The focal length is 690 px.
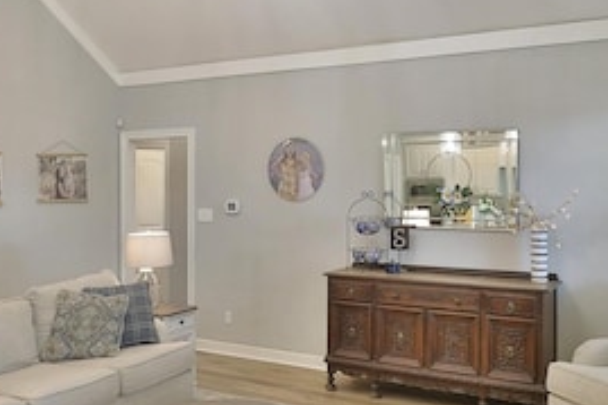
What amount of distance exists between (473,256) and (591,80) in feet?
5.04

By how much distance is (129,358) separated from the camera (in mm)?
4260

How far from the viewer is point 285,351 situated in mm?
6170

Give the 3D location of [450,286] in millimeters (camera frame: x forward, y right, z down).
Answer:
(4979, 1018, 577)

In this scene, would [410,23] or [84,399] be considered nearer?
[84,399]

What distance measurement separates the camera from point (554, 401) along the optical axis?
4293 mm

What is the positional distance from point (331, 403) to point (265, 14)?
308 cm

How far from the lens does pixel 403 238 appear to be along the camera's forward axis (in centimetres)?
558

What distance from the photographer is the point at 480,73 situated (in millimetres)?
5332

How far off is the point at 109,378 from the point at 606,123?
3.71 meters

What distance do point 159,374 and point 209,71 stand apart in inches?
121

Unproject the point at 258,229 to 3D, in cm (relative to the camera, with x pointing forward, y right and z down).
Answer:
(628, -42, 24)

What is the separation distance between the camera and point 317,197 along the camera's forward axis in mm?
5971

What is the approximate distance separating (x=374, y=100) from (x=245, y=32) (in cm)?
126

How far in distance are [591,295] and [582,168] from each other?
89 centimetres

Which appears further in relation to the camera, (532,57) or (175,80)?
(175,80)

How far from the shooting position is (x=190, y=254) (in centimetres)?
664

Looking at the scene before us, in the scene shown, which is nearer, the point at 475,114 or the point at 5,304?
the point at 5,304

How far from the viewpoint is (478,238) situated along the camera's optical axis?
542 centimetres

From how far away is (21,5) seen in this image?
18.7 feet

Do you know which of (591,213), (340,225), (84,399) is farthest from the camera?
(340,225)

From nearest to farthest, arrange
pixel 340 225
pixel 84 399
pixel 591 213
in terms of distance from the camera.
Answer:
pixel 84 399, pixel 591 213, pixel 340 225

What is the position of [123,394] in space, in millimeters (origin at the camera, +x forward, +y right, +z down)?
(4109, -1083, 1136)
